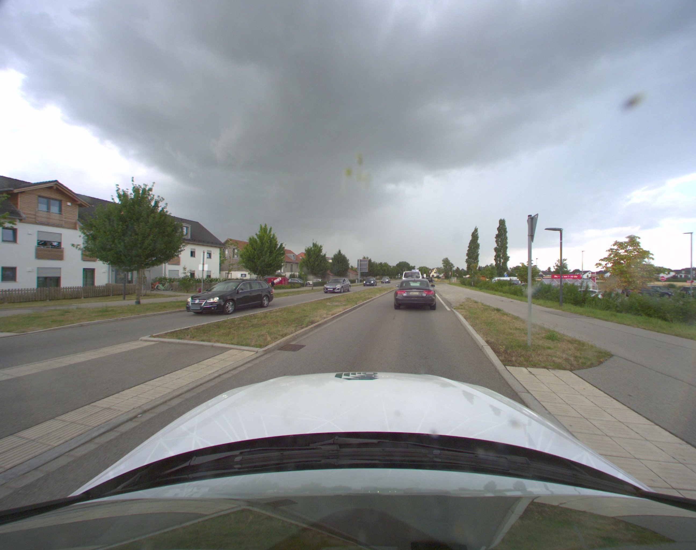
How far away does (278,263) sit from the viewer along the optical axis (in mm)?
25508

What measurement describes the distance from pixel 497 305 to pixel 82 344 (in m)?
15.5

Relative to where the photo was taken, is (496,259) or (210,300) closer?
(210,300)

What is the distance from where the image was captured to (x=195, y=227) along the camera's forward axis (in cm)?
3932

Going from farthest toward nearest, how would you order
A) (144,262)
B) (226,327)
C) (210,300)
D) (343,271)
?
(343,271) → (144,262) → (210,300) → (226,327)

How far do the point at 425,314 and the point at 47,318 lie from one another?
1407cm

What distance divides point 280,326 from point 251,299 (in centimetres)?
520

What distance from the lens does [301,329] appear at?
7155 millimetres

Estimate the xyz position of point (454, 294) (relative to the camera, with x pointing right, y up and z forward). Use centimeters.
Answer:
(856, -177, 2191)

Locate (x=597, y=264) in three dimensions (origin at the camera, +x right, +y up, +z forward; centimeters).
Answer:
(1629, 57, 1732)

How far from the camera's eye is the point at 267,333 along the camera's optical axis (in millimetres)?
6800

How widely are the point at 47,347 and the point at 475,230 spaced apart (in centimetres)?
7825

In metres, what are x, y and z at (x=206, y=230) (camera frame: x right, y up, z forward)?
(-22.77, 6.57, 40.47)

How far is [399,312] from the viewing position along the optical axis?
10783 mm

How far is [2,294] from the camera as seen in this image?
54.3 feet

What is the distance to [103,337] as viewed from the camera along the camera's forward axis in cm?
675

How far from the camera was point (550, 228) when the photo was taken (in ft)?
43.2

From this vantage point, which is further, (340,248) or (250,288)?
(340,248)

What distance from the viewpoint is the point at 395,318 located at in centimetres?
928

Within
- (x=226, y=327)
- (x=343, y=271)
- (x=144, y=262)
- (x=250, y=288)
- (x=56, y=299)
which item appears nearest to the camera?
(x=226, y=327)

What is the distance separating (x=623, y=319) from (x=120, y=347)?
1455 cm

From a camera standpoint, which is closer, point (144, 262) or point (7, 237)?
point (144, 262)

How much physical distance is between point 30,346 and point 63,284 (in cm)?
2385
